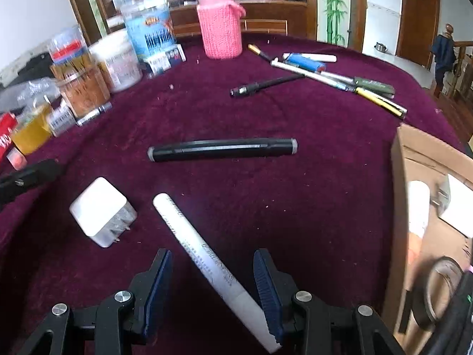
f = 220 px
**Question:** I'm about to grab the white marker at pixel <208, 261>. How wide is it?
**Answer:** 0.6 in

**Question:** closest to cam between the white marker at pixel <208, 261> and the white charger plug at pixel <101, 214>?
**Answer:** The white marker

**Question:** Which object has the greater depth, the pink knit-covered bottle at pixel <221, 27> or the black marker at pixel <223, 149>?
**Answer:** The pink knit-covered bottle

